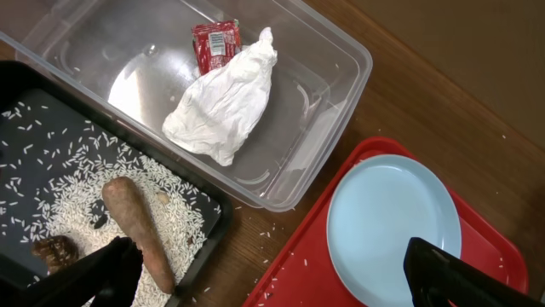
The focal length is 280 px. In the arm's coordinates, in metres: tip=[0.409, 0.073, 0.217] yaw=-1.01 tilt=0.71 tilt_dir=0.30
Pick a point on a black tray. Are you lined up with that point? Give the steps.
Black tray: at (216, 212)
Spot straight below the gripper: (228, 227)
Gap right in the picture ≈ -0.014 m
Gap up in the picture ≈ 0.016 m
Picture right, in the arm's axes = (cos(yaw), sin(yaw)) = (cos(-1.01), sin(-1.01)) = (0.532, -0.847)
Picture up, in the arm's axes = (-sin(yaw), cos(yaw)) = (0.847, 0.532)
Move = gap right · picture right + gap up · picture up = -0.014 · (0.532, -0.847) + 0.016 · (0.847, 0.532) = (0.006, 0.020) m
Goal = tip + move = (0.409, 0.073) + (0.006, 0.020) = (0.415, 0.093) m
Length of the move = √(0.006² + 0.020²) = 0.021 m
Lined up (within 0.02 m)? 0.021 ≥ 0.02, so no
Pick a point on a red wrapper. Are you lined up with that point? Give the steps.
Red wrapper: at (215, 44)
Spot straight below the gripper: (228, 227)
Gap right in the picture ≈ -0.026 m
Gap up in the picture ≈ 0.204 m
Picture right, in the arm's axes = (cos(yaw), sin(yaw)) = (cos(-1.01), sin(-1.01)) = (0.532, -0.847)
Picture up, in the arm's axes = (-sin(yaw), cos(yaw)) = (0.847, 0.532)
Move = gap right · picture right + gap up · picture up = -0.026 · (0.532, -0.847) + 0.204 · (0.847, 0.532) = (0.159, 0.131) m
Goal = tip + move = (0.409, 0.073) + (0.159, 0.131) = (0.568, 0.204) m
Length of the move = √(0.159² + 0.131²) = 0.206 m
Lined up (within 0.02 m)? 0.206 ≥ 0.02, so no
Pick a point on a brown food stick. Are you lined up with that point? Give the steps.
Brown food stick: at (136, 226)
Spot straight below the gripper: (228, 227)
Gap right in the picture ≈ -0.090 m
Gap up in the picture ≈ 0.002 m
Picture right, in the arm's axes = (cos(yaw), sin(yaw)) = (cos(-1.01), sin(-1.01)) = (0.532, -0.847)
Picture up, in the arm's axes = (-sin(yaw), cos(yaw)) = (0.847, 0.532)
Move = gap right · picture right + gap up · picture up = -0.090 · (0.532, -0.847) + 0.002 · (0.847, 0.532) = (-0.046, 0.077) m
Goal = tip + move = (0.409, 0.073) + (-0.046, 0.077) = (0.363, 0.150) m
Length of the move = √((-0.046)² + 0.077²) = 0.090 m
Lined up (within 0.02 m)? 0.090 ≥ 0.02, so no
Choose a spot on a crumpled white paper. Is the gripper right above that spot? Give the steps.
Crumpled white paper: at (226, 97)
Spot straight below the gripper: (228, 227)
Gap right in the picture ≈ -0.010 m
Gap up in the picture ≈ 0.137 m
Picture right, in the arm's axes = (cos(yaw), sin(yaw)) = (cos(-1.01), sin(-1.01)) = (0.532, -0.847)
Picture up, in the arm's axes = (-sin(yaw), cos(yaw)) = (0.847, 0.532)
Move = gap right · picture right + gap up · picture up = -0.010 · (0.532, -0.847) + 0.137 · (0.847, 0.532) = (0.111, 0.081) m
Goal = tip + move = (0.409, 0.073) + (0.111, 0.081) = (0.520, 0.154) m
Length of the move = √(0.111² + 0.081²) = 0.137 m
Lined up (within 0.02 m)? 0.137 ≥ 0.02, so no
